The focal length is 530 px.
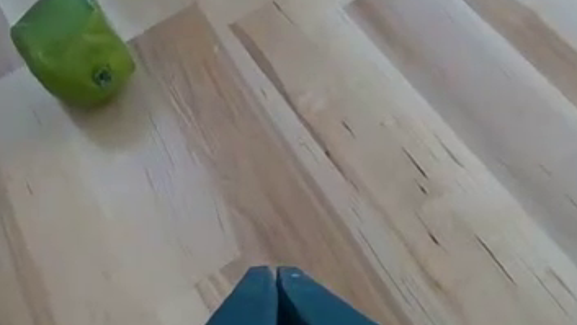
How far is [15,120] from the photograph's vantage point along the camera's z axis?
23.0 centimetres

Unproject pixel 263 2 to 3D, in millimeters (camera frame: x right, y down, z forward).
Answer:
(-12, -74, 249)

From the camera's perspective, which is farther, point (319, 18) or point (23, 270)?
point (319, 18)

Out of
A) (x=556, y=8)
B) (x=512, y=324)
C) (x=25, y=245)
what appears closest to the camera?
(x=512, y=324)

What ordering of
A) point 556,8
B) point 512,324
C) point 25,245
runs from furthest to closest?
point 556,8 > point 25,245 > point 512,324

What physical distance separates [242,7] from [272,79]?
0.140 ft

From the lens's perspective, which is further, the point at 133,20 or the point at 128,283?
the point at 133,20

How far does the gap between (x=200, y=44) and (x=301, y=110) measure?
0.058 metres

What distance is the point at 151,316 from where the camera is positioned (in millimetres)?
189

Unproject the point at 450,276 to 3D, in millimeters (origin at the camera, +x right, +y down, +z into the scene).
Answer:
(56, 41, 191)

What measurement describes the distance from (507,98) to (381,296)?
9.5 centimetres

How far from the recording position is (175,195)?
0.210 meters

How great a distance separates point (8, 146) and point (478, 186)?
0.196m

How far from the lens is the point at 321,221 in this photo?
0.663 feet

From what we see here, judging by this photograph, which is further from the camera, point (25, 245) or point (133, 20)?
point (133, 20)

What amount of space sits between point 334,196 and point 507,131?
7.1 centimetres

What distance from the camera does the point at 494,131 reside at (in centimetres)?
21.5

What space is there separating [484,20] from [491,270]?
109 mm

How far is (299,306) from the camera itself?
83 mm

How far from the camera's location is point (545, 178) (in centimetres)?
20.5

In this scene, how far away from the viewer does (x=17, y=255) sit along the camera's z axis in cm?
20.2

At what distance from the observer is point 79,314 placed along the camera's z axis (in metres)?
0.190

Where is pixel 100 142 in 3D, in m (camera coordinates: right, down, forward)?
(-0.081, -0.009, 0.222)
